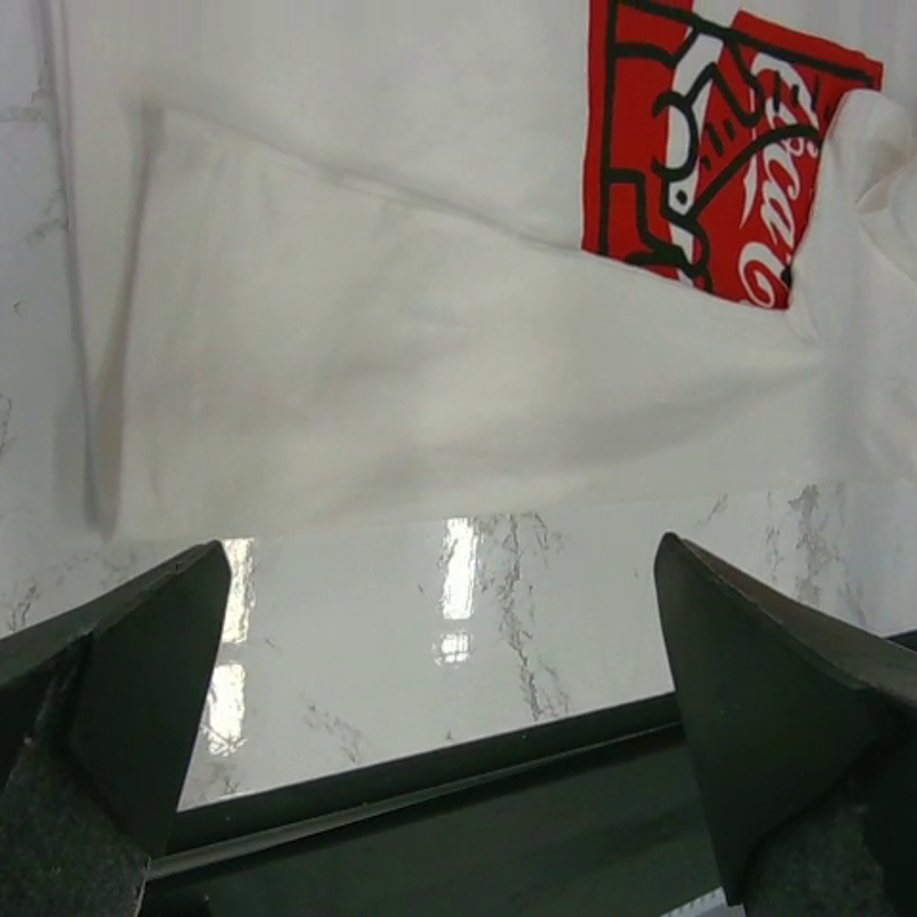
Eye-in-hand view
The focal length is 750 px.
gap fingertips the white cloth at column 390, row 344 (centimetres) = 17.4
